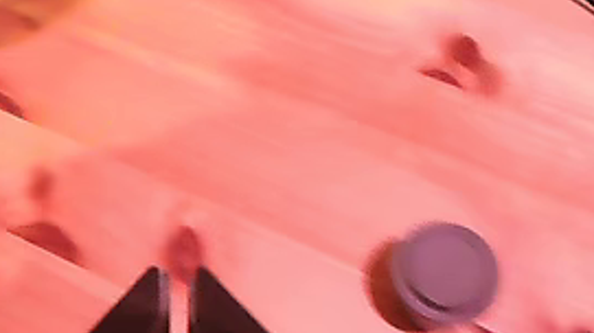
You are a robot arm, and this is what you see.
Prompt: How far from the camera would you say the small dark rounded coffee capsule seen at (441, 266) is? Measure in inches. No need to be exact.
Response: 14 inches

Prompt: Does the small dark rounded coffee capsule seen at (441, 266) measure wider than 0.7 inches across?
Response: yes

